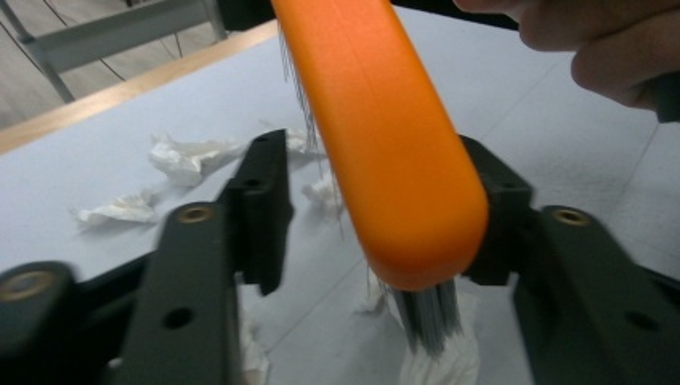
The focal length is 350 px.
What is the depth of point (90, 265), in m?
0.204
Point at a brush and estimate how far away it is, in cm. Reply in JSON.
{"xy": [409, 185], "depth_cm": 7.0}
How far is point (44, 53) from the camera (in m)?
1.304
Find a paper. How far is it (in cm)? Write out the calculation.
Position in the image: (183, 159)
Edge pixels: (193, 184), (197, 143)
Span in pixels = √((197 − 193)² + (184 − 143)²) = 41 px
True span ≈ 3.0 cm
Depth = focal length × true span ÷ span in pixels = 350 × 3.0 ÷ 41 = 25.6 cm
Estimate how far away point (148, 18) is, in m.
1.431
